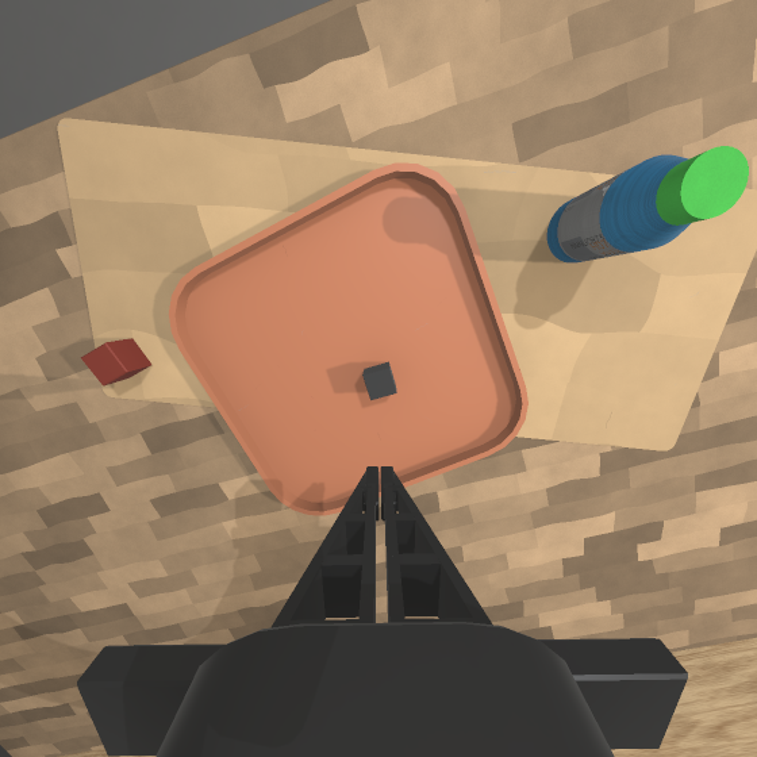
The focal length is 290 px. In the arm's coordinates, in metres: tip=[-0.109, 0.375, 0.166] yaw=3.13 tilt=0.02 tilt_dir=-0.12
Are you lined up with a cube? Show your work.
Cube: at (379, 381)
Spot straight below the gripper: (382, 385)
Offset right in the image ≈ -0.002 m
Offset up in the image ≈ 0.004 m
Image right, in the arm's axes = (cos(yaw), sin(yaw)) = (cos(3.13), sin(3.13)) = (-1.000, 0.012)
Image up, in the arm's axes = (-sin(yaw), cos(yaw)) = (-0.012, -1.000)
Move = offset right * image right + offset up * image up = -0.002 * (-1.000, 0.012) + 0.004 * (-0.012, -1.000) = (0.002, -0.004) m
New position = tip + move = (-0.109, 0.375) + (0.002, -0.004) = (-0.107, 0.371) m
Distance to move = sqrt(0.002^2 + (-0.004)^2) = 0.004 m
Lined up (within 0.02 m)? 0.004 < 0.02, so yes
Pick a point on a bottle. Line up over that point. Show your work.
Bottle: at (648, 204)
Spot straight below the gripper: (382, 385)
Offset right in the image ≈ 0.143 m
Offset up in the image ≈ 0.118 m
Image right, in the arm's axes = (cos(yaw), sin(yaw)) = (cos(3.13), sin(3.13)) = (-1.000, 0.012)
Image up, in the arm's axes = (-sin(yaw), cos(yaw)) = (-0.012, -1.000)
Move = offset right * image right + offset up * image up = 0.143 * (-1.000, 0.012) + 0.118 * (-0.012, -1.000) = (-0.144, -0.116) m
New position = tip + move = (-0.109, 0.375) + (-0.144, -0.116) = (-0.253, 0.259) m
Distance to move = sqrt((-0.144)^2 + (-0.116)^2) = 0.185 m
Lined up before the move (within 0.02 m)? 0.185 >= 0.02, so no
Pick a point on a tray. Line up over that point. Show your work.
Tray: at (345, 318)
Spot straight below the gripper: (382, 385)
Offset right in the image ≈ -0.032 m
Offset up in the image ≈ 0.055 m
Image right, in the arm's axes = (cos(yaw), sin(yaw)) = (cos(3.13), sin(3.13)) = (-1.000, 0.012)
Image up, in the arm's axes = (-sin(yaw), cos(yaw)) = (-0.012, -1.000)
Move = offset right * image right + offset up * image up = -0.032 * (-1.000, 0.012) + 0.055 * (-0.012, -1.000) = (0.031, -0.055) m
New position = tip + move = (-0.109, 0.375) + (0.031, -0.055) = (-0.078, 0.320) m
Distance to move = sqrt(0.031^2 + (-0.055)^2) = 0.063 m
Lined up before the move (within 0.02 m)? 0.063 >= 0.02, so no
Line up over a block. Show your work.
Block: at (116, 361)
Spot straight below the gripper: (382, 385)
Offset right in the image ≈ -0.220 m
Offset up in the image ≈ 0.022 m
Image right, in the arm's axes = (cos(yaw), sin(yaw)) = (cos(3.13), sin(3.13)) = (-1.000, 0.012)
Image up, in the arm's axes = (-sin(yaw), cos(yaw)) = (-0.012, -1.000)
Move = offset right * image right + offset up * image up = -0.220 * (-1.000, 0.012) + 0.022 * (-0.012, -1.000) = (0.220, -0.025) m
New position = tip + move = (-0.109, 0.375) + (0.220, -0.025) = (0.111, 0.350) m
Distance to move = sqrt(0.220^2 + (-0.025)^2) = 0.221 m
Lined up before the move (within 0.02 m)? 0.221 >= 0.02, so no
